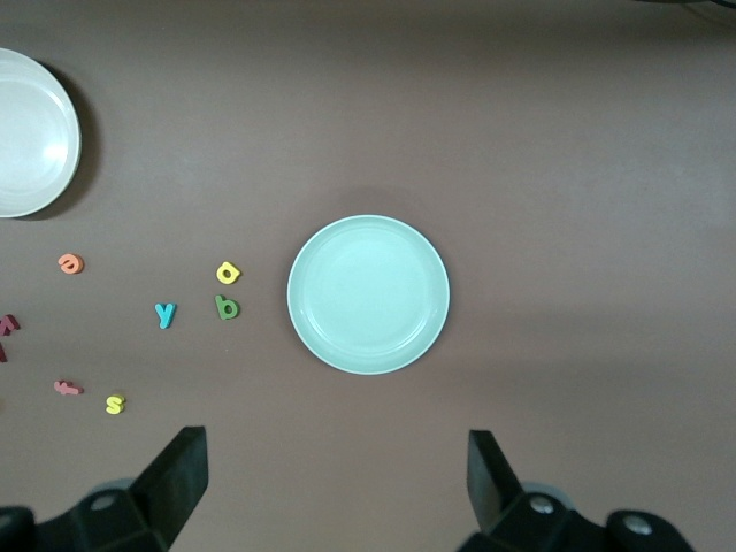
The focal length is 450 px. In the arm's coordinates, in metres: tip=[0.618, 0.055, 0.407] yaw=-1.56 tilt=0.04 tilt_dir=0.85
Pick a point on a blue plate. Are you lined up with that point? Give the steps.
Blue plate: at (369, 286)
Where the gripper would land: (369, 297)
Error right in the image ≈ 0.000 m
Error up in the image ≈ 0.013 m
Image right, in the arm's axes = (cos(yaw), sin(yaw)) = (cos(-1.56), sin(-1.56)) = (0.011, -1.000)
Image up, in the arm's axes = (-sin(yaw), cos(yaw)) = (1.000, 0.011)
Move = error right × image right + error up × image up = 0.000 × (0.011, -1.000) + 0.013 × (1.000, 0.011) = (0.013, 0.000) m
Target = tip + move = (0.618, 0.055) + (0.013, 0.000) = (0.631, 0.055) m
Distance to move = √(0.013² + 0.000²) = 0.013 m
Lined up (within 0.02 m)? 0.013 < 0.02, so yes
